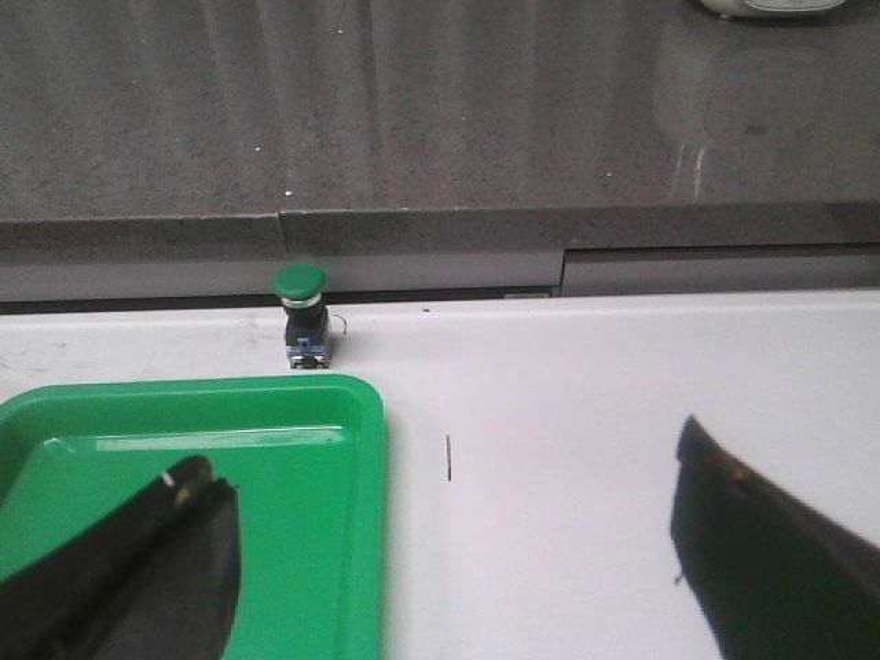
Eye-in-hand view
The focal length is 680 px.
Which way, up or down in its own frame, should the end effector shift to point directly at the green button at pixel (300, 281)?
down
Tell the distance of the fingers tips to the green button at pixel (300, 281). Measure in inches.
15.1
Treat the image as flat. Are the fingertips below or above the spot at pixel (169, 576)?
above
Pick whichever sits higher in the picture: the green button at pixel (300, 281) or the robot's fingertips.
the green button at pixel (300, 281)
